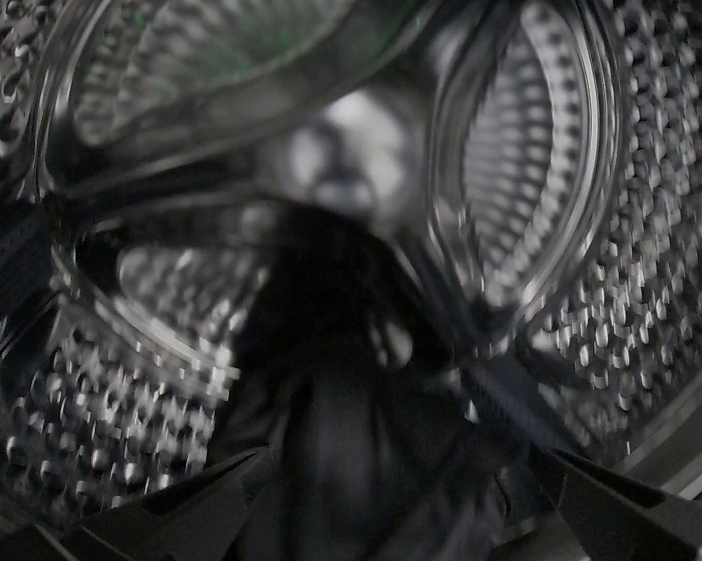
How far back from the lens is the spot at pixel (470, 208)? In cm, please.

Estimated at 19.8cm.

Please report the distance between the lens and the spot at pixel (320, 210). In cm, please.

18.2cm.

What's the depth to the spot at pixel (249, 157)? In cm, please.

I'd say 16.0cm.

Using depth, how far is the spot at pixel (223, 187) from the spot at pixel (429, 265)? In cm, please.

Straight line: 15.9cm.

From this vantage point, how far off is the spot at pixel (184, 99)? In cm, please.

That's 14.3cm.

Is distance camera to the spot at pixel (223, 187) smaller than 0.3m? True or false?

True

